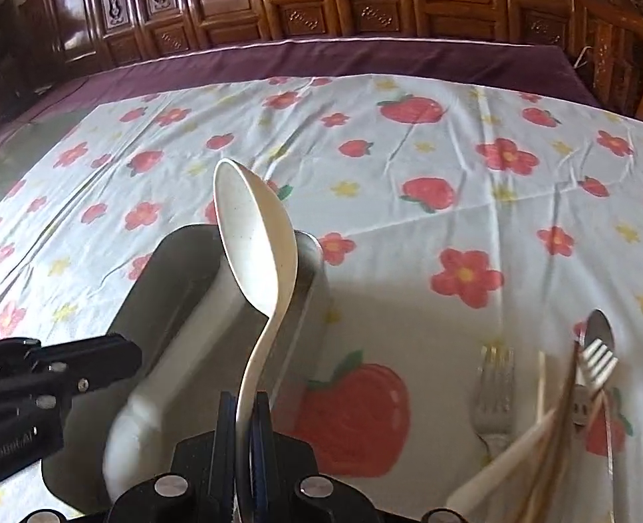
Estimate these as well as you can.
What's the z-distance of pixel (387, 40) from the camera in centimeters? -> 98.7
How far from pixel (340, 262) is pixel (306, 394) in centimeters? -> 11.2
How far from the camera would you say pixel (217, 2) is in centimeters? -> 110.7
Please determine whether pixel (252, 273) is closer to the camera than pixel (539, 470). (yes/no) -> yes
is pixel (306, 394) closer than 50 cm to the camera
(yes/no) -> yes
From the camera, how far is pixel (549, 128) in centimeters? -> 43.0
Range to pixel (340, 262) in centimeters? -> 32.0
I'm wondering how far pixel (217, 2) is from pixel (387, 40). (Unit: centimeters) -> 56.4
